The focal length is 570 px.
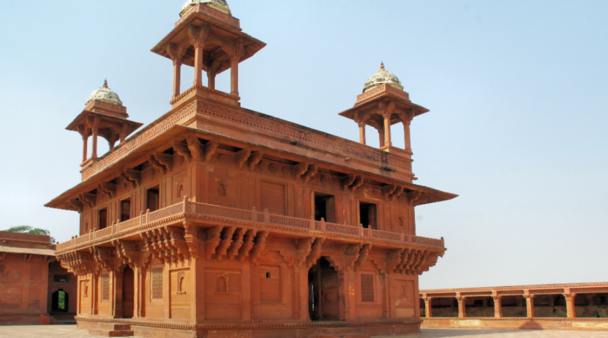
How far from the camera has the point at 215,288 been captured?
16.5m

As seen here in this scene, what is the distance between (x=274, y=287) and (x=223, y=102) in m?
6.13

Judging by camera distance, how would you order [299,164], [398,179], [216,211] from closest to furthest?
[216,211] < [299,164] < [398,179]

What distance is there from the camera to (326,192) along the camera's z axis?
2062cm

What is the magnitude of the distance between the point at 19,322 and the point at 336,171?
751 inches

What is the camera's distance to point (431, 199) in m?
24.8

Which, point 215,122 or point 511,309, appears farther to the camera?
point 511,309

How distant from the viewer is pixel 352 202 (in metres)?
21.5

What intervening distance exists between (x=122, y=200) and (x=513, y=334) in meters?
16.2

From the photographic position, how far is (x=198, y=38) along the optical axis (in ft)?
59.9

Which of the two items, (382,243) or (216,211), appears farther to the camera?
(382,243)

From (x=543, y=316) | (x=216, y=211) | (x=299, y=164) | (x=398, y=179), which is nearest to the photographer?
(x=216, y=211)

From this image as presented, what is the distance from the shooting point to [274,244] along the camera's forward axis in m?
18.4

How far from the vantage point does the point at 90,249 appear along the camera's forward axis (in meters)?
21.0

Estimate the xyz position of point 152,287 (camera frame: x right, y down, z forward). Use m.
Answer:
(-4.85, 3.79, 18.22)

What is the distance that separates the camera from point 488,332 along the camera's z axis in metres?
23.6

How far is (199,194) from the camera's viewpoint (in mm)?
16625

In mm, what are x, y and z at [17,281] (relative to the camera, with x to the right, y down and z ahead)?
(-14865, 5844, 29578)

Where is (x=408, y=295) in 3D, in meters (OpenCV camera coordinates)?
(4.27, 5.16, 23.30)

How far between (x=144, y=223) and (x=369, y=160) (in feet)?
31.9

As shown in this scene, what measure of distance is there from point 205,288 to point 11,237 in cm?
1920

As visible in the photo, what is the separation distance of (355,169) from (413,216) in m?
5.17

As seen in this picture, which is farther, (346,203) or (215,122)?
(346,203)
